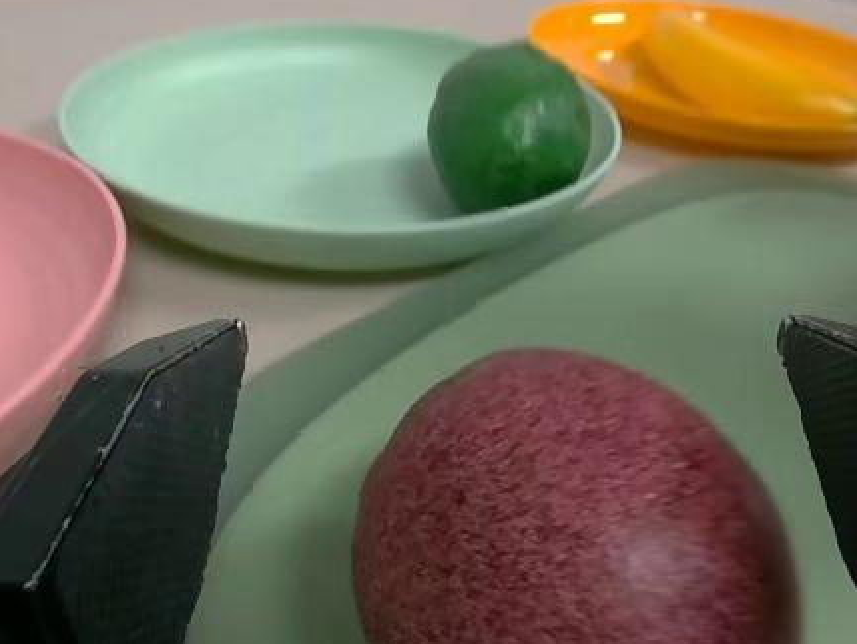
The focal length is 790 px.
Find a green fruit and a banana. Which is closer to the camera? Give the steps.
Green fruit: pixel (509, 128), depth ≈ 23.5 cm
Banana: pixel (726, 74), depth ≈ 35.4 cm
Comparison: 23.5 < 35.4
Answer: green fruit
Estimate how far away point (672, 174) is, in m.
0.311
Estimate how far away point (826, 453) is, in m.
0.092
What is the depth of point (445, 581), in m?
0.096
